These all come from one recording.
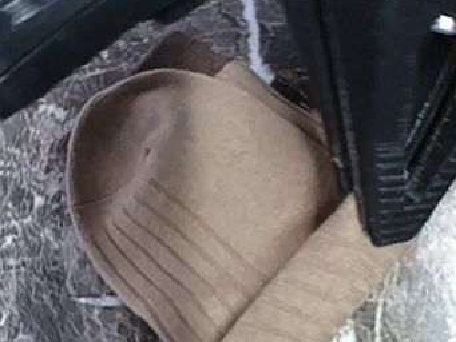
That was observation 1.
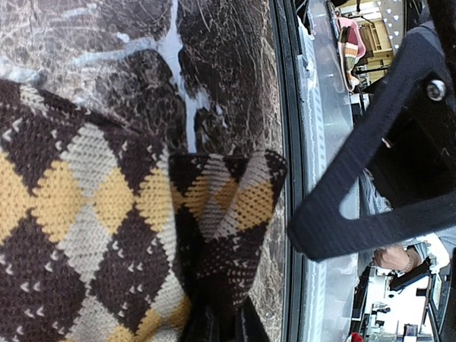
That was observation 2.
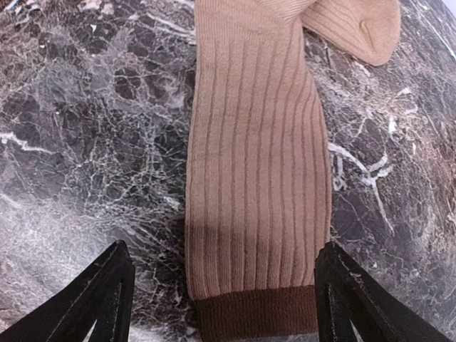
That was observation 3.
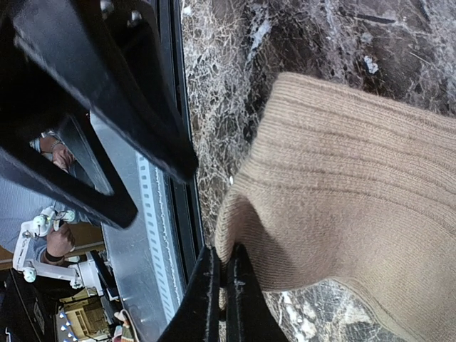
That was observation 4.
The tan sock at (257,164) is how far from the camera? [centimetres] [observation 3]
12 cm.
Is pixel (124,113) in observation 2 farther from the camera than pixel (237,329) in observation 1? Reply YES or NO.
NO.
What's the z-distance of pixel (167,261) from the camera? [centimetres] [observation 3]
11 cm.
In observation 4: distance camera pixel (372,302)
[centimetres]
7 cm.
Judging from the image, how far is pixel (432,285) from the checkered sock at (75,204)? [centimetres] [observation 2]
370 cm.
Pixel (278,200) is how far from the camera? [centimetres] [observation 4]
7 cm.
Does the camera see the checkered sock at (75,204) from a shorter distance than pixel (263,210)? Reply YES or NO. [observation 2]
YES.
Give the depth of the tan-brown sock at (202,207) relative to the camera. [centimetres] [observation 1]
14 cm.
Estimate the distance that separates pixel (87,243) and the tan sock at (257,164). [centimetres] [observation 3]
10 cm.
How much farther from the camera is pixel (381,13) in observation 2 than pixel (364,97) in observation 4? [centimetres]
263 cm.
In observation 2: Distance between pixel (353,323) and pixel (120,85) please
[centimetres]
83 cm.
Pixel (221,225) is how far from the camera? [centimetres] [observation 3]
12 cm.
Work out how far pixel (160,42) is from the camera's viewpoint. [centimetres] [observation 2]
9 cm.
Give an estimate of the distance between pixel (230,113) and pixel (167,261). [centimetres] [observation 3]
8 cm.
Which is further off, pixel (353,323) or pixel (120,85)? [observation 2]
Pixel (353,323).
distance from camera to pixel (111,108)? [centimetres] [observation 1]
16 cm.
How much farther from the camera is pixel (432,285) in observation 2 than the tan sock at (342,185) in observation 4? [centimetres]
225 cm.
